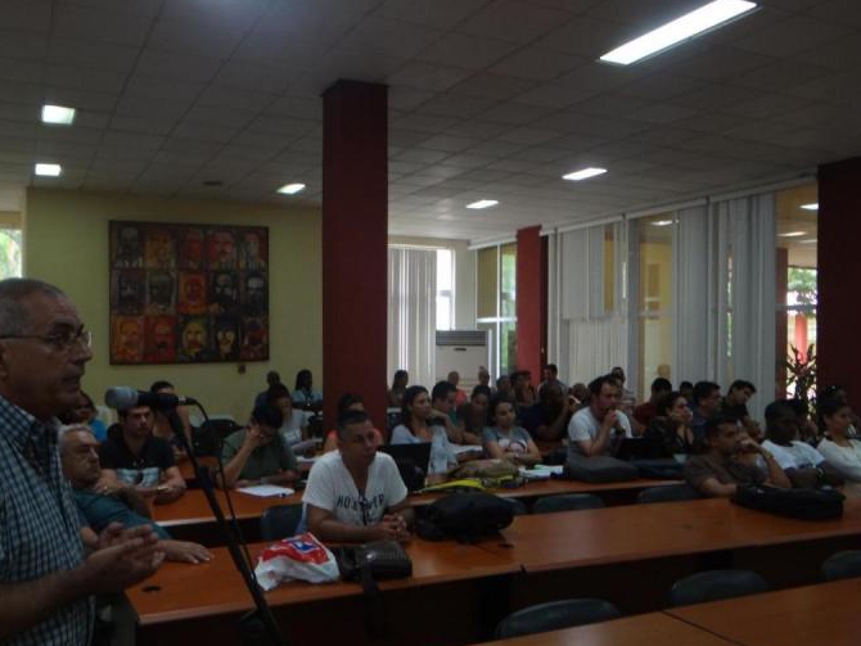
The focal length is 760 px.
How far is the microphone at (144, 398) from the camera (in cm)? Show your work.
Opposite edges: (104, 398), (192, 398)
Real size parallel to the image plane ~ 18.0 cm
Size in pixels = 192 - 104 = 88 px
Distance from the camera = focal length * real size / size in pixels = 760 * 18.0 / 88 = 155.5 cm
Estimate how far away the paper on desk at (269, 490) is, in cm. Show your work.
Opposite edges: (236, 490), (294, 491)
Real size parallel to the image plane ~ 34.8 cm
Size in pixels = sqrt((294 - 236)**2 + (491 - 490)**2) = 58 px
Distance from the camera = focal length * real size / size in pixels = 760 * 34.8 / 58 = 456.0 cm
